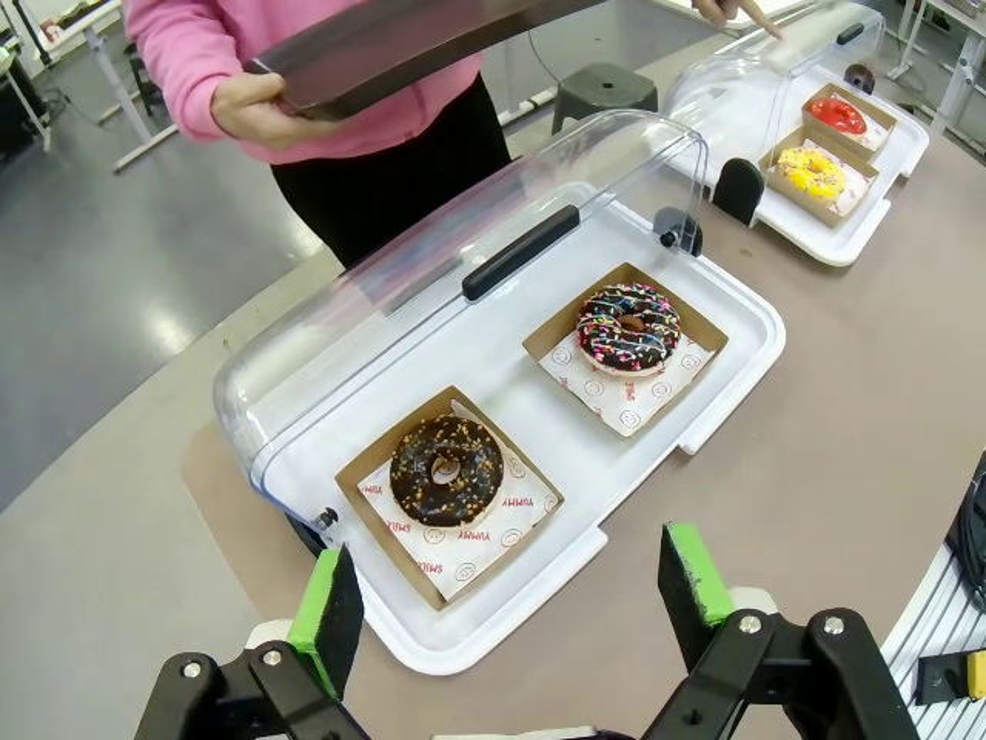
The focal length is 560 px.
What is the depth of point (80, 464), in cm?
151.3
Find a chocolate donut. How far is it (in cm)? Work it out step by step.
Location: (456, 440)
Edges: (390, 470), (503, 470)
Span in pixels = 503 - 390 = 113 px
Actual span: about 9.2 cm
Distance = focal length * actual span / span in pixels = 560 * 9.2 / 113 = 45.6 cm
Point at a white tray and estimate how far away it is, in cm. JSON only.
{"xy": [467, 347], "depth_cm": 52.8}
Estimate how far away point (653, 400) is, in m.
0.475
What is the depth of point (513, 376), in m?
0.507
